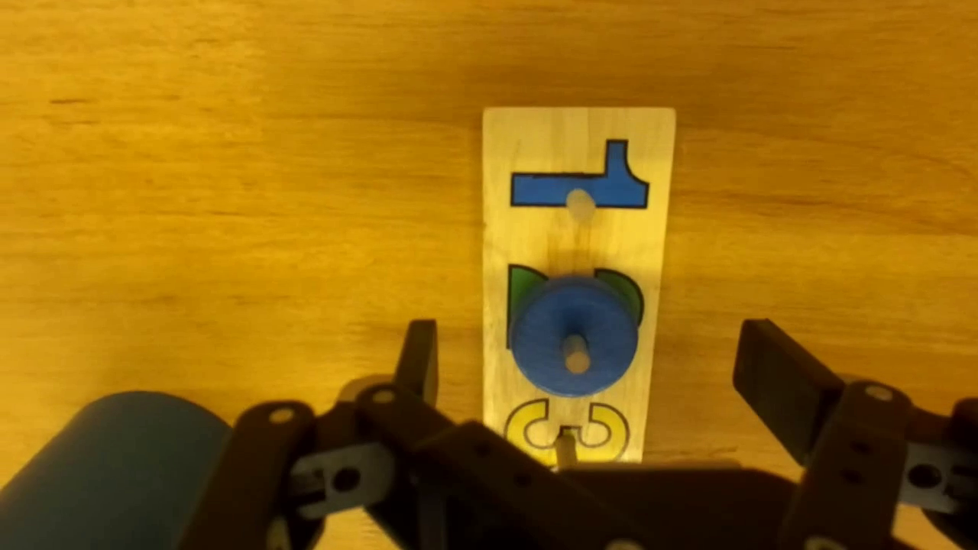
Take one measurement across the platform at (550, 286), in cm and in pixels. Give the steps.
Actual size ~ 5.7 cm
Endpoints: (482, 286), (660, 286)
Apparent size = 660 - 482 = 178 px
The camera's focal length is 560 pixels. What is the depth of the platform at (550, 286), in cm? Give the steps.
Distance = focal length * actual size / apparent size = 560 * 5.7 / 178 = 17.9 cm
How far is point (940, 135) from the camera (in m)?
0.16
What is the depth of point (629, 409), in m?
0.19
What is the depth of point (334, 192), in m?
0.17
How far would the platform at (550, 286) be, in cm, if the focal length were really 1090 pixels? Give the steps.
Distance = focal length * actual size / apparent size = 1090 * 5.7 / 178 = 34.9 cm
